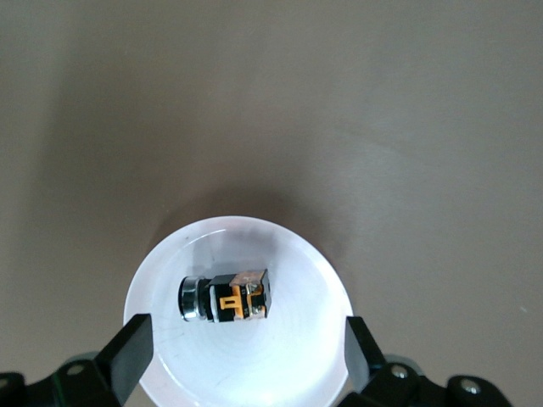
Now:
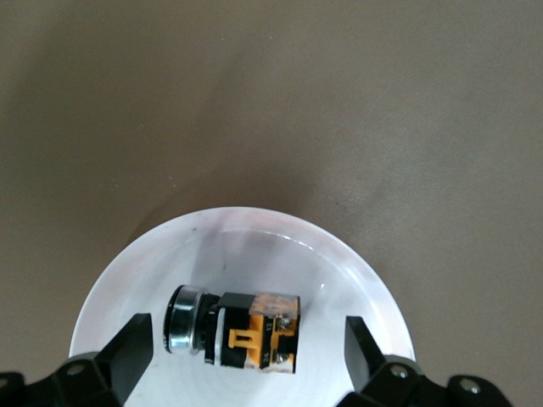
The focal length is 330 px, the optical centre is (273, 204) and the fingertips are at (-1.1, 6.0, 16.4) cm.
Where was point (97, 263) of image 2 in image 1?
[127, 273]
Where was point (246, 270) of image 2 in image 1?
[228, 257]
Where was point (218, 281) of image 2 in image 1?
[211, 268]
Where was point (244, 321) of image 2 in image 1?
[227, 291]
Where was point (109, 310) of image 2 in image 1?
[144, 303]
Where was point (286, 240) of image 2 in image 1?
[250, 233]
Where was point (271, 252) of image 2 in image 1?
[242, 242]
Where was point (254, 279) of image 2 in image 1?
[234, 262]
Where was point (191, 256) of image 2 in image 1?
[189, 256]
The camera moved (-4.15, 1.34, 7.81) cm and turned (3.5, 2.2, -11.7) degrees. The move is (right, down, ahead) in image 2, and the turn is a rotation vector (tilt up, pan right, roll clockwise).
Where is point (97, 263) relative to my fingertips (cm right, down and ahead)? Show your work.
Match in image 1: (127, 273)
Lens distortion: small
Corrected for the turn = (127, 273) rotated by (-3.5, -2.2, 11.7) degrees = (96, 262)
Shift in x = 96 - 97 = -1 px, too small to triangulate
Estimated depth ≈ 20.0 cm
Right of the camera = (x - centre x) × depth / focal length = (97 - 273) × 20.0 / 330 = -10.7 cm
Down from the camera = (y - centre y) × depth / focal length = (263 - 204) × 20.0 / 330 = 3.6 cm
Offset = (right, down, depth) - fingertips = (-10.7, 3.6, 20.0) - (-1.1, 6.0, 16.4) = (-9.6, -2.4, 3.6) cm
If I closed now, would that point be between the fingertips? no
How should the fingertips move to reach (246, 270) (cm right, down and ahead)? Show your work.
Match in image 1: (228, 257)
Lens distortion: small
Corrected for the turn = (228, 257) rotated by (-3.5, -2.2, 11.7) degrees = (202, 266)
Shift in x = 202 - 246 = -44 px
Pixels from centre = 202 - 273 = -71 px
Depth = (focal length × move right - pixels from centre × move ahead) / shift = (330 × (-4.15) - (-71) × 7.81) / (-44) = (-1369.5 - (-554.51)) / (-44) = -814.99 / (-44) = 18.5 cm
Right of the camera = (x - centre x) × depth / focal length = (246 - 273) × 18.5 / 330 = -1.5 cm
Down from the camera = (y - centre y) × depth / focal length = (270 - 204) × 18.5 / 330 = 3.7 cm
Offset = (right, down, depth) - fingertips = (-1.5, 3.7, 18.5) - (-1.1, 6.0, 16.4) = (-0.4, -2.3, 2.1) cm
If I closed now, would that point be between the fingertips? no
